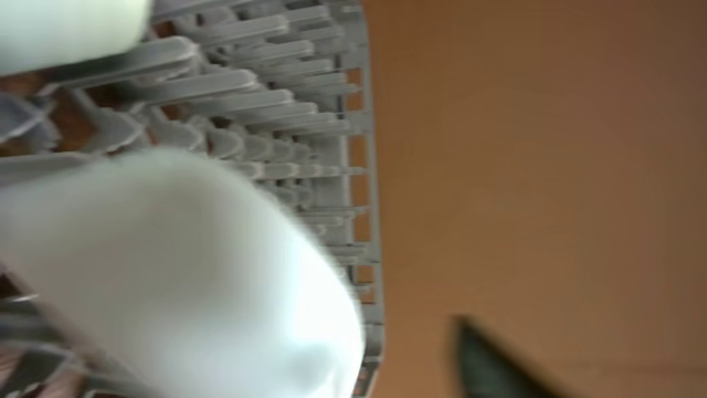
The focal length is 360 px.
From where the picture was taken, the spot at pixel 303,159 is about 43 cm away.
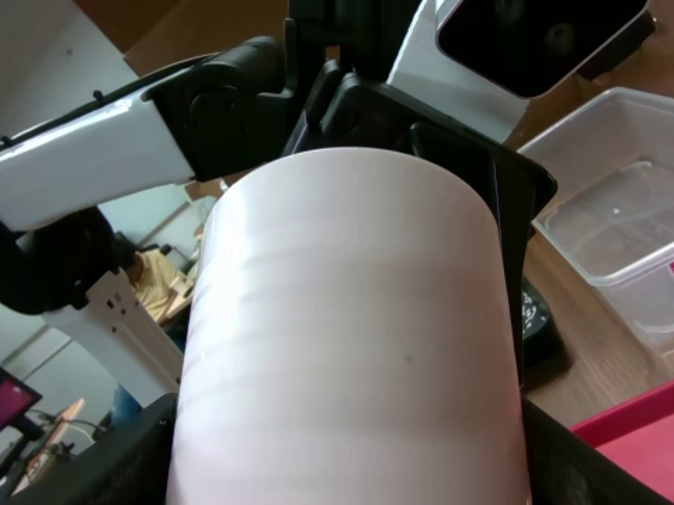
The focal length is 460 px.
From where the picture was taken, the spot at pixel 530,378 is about 45 cm away.
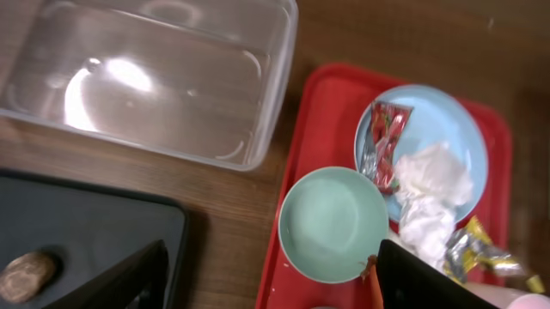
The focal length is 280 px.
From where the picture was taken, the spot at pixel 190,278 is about 31 cm away.
